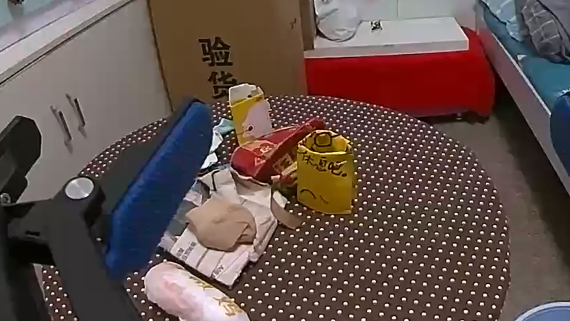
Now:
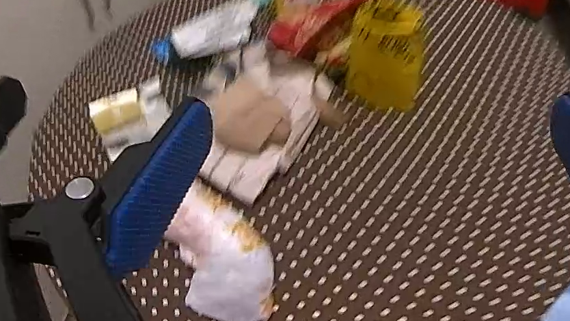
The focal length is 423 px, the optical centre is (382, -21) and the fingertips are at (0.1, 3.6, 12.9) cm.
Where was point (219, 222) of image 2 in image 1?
[208, 298]
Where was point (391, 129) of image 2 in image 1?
[334, 229]
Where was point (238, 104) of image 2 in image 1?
[213, 214]
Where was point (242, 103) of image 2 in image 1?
[217, 213]
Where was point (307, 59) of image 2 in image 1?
[264, 181]
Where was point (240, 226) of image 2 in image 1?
[224, 300]
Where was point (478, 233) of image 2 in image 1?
[421, 299]
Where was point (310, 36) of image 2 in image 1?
[266, 160]
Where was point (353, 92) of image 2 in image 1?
[302, 204]
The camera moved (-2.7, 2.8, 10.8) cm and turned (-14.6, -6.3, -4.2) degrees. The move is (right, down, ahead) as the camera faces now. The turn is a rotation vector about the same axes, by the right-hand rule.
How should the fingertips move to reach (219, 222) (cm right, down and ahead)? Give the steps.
Same point in image 1: (208, 298)
Lens distortion: too large to triangulate
Depth by eye: about 21.8 cm
Right of the camera: about -10.2 cm
Down from the camera: about 15.2 cm
Offset = (right, down, depth) - fingertips = (-10.2, 15.2, 21.8) - (0.1, 3.6, 12.9) = (-10.3, 11.6, 8.9) cm
Is that point where the fingertips would close? no
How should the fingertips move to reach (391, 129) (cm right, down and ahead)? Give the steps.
Same point in image 1: (334, 229)
Lens distortion: too large to triangulate
Depth by eye: about 35.1 cm
Right of the camera: about 0.8 cm
Down from the camera: about 13.0 cm
Offset = (right, down, depth) - fingertips = (0.8, 13.0, 35.1) - (0.1, 3.6, 12.9) = (0.7, 9.4, 22.2) cm
Is that point where the fingertips would close? no
